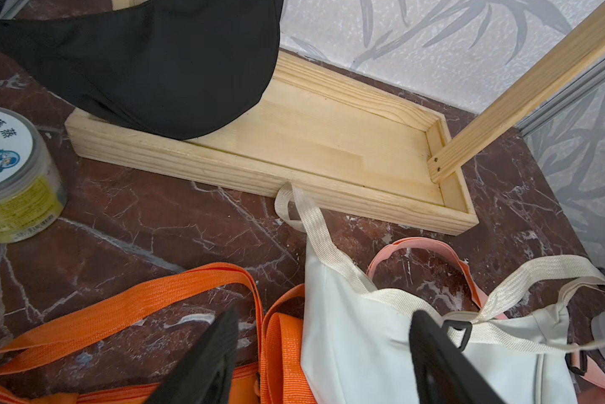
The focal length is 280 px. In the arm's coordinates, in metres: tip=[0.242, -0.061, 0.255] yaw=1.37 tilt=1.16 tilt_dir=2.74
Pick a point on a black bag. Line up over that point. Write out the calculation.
Black bag: pixel (149, 57)
Where the gripper would land: (221, 371)
Error right in the picture ≈ -0.141 m
Error up in the picture ≈ 0.254 m
Picture right, in the arm's axes = (cos(yaw), sin(yaw)) = (cos(1.37), sin(1.37)) = (0.199, 0.980)
Picture up, in the arm's axes = (-sin(yaw), cos(yaw)) = (-0.980, 0.199)
Move = error right × picture right + error up × picture up = -0.141 × (0.199, 0.980) + 0.254 × (-0.980, 0.199) = (-0.277, -0.088) m
Goal = tip + move = (0.242, -0.061) + (-0.277, -0.088) = (-0.035, -0.149) m
Distance to move = √((-0.277)² + (-0.088)²) = 0.291 m
Lined up to begin with (within 0.02 m)? 0.291 ≥ 0.02, so no
